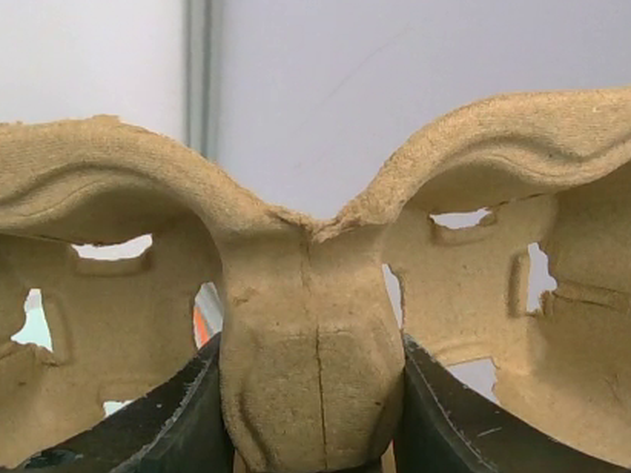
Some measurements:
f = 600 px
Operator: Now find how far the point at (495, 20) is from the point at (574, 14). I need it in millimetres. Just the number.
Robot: 51
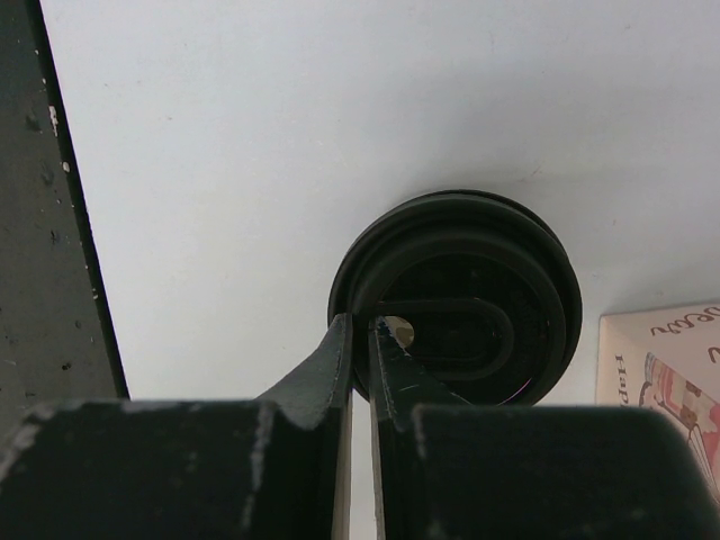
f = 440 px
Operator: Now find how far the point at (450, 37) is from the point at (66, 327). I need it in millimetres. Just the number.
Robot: 281
